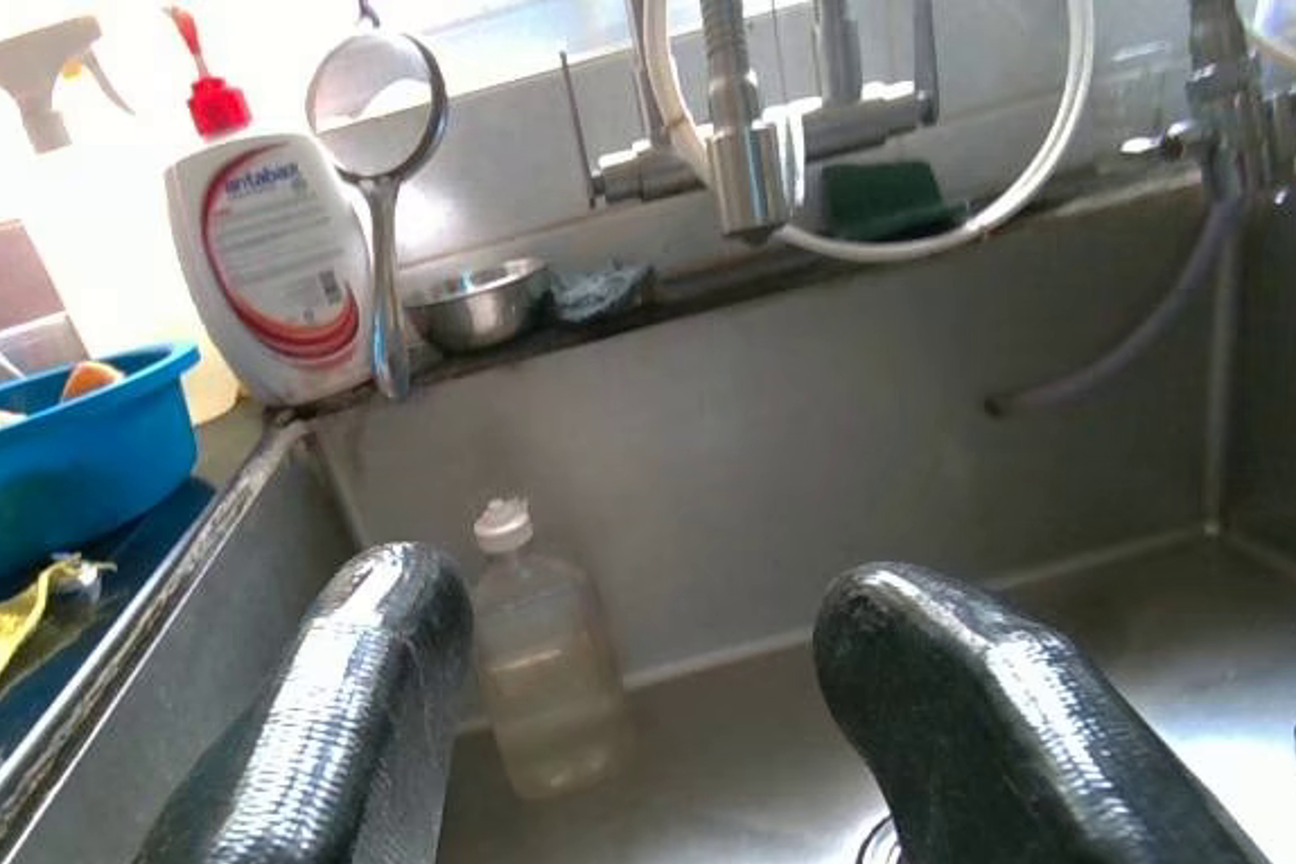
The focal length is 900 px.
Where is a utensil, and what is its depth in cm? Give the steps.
Pixel: (475, 310)
Edges: (418, 329), (550, 285)
Size in the image = sqrt((550 - 418)^2 + (329 - 285)^2) = 139 px
Real size ≈ 7.8 cm
Distance = focal length * real size / size in the image = 900 * 7.8 / 139 = 50.5 cm
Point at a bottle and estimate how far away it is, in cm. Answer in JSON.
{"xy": [549, 677], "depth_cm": 50.3}
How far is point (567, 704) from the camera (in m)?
0.511
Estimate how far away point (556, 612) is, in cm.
49.4
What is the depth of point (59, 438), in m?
0.327
